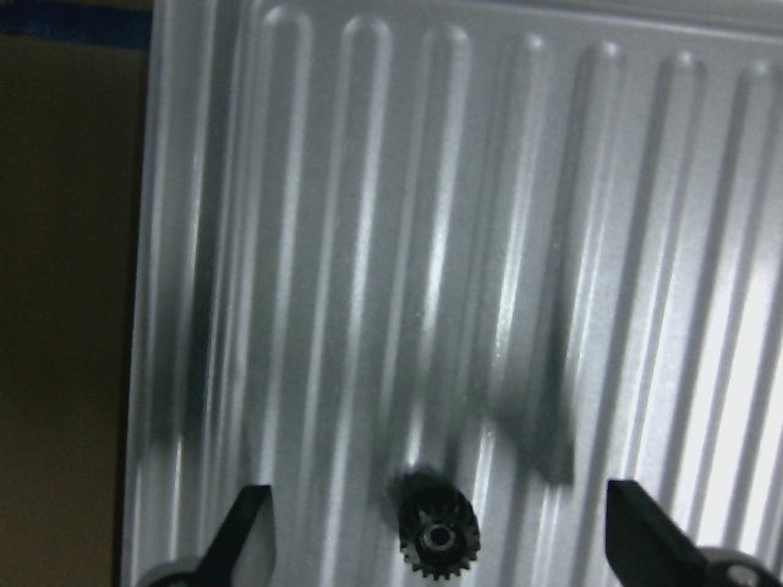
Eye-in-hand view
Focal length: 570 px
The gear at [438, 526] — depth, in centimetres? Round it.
15 centimetres
